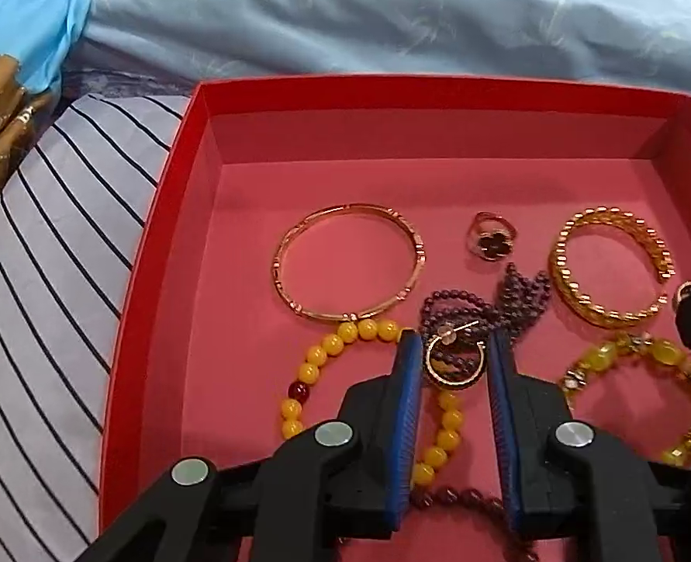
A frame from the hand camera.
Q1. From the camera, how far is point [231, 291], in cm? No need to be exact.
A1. ~19 cm

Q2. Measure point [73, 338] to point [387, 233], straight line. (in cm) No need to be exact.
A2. ~15 cm

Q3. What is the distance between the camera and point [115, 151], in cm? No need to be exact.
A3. ~24 cm

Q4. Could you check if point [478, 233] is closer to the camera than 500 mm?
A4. yes

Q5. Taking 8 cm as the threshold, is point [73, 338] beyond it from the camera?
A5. yes

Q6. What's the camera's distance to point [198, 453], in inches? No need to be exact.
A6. ~6 in

